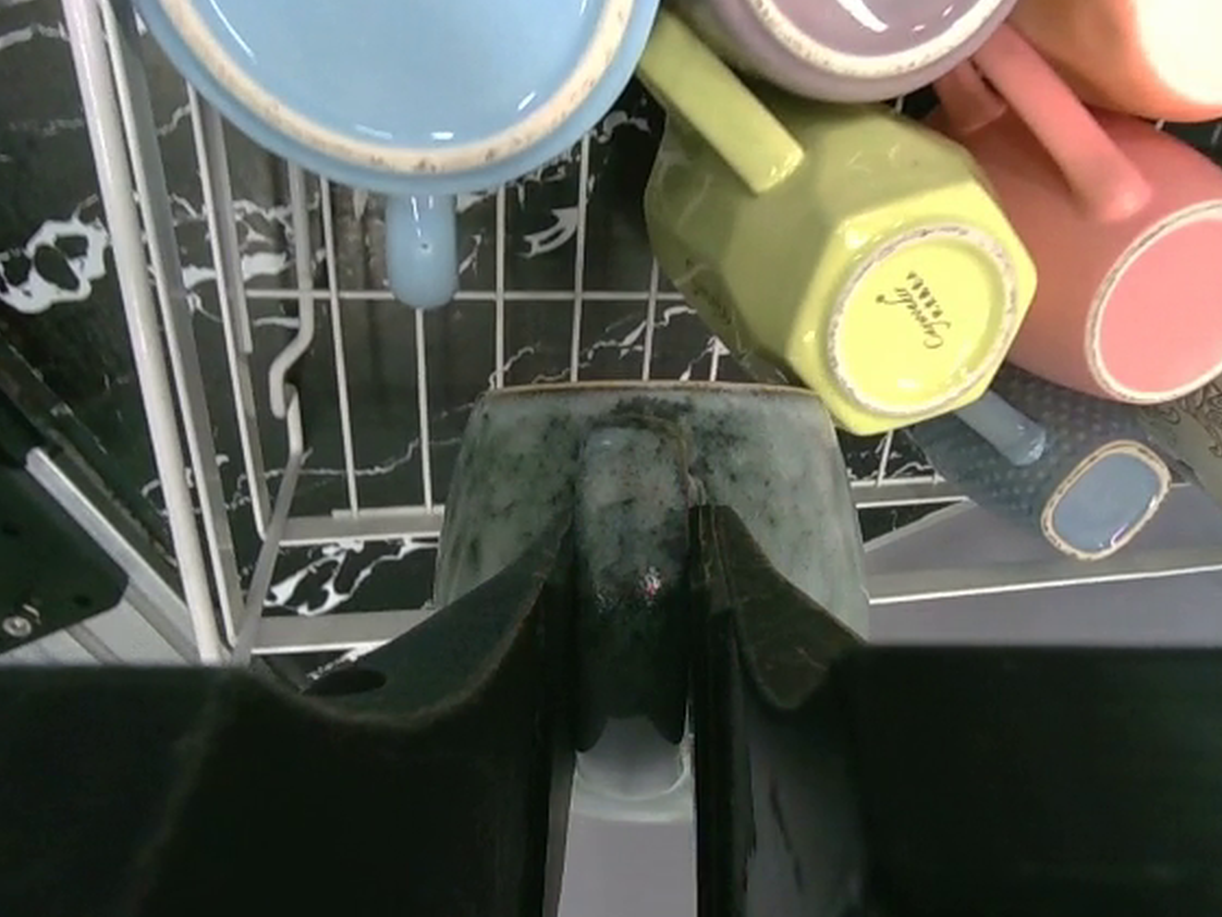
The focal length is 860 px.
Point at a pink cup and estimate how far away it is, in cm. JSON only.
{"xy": [1122, 290], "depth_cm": 21.5}
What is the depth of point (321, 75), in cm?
16.5
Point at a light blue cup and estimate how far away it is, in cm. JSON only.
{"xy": [384, 18], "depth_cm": 16.2}
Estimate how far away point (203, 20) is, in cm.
15.6
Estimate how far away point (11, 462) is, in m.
0.322
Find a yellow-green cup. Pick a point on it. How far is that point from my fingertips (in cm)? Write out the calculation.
Where the fingertips would meet: at (643, 514), depth ≈ 14.9 cm
Yellow-green cup: at (863, 258), depth ≈ 18.4 cm
Forward = object depth - fingertip depth = 18.4 - 14.9 = 3.5 cm
Right of the fingertips ≈ 4.5 cm
Down from the fingertips ≈ -5.1 cm
Straight-line distance = sqrt(forward^2 + right^2 + down^2) = sqrt(3.5^2 + 4.5^2 + (-5.1)^2) = 7.6 cm
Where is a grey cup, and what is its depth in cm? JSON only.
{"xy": [648, 467], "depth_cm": 12.6}
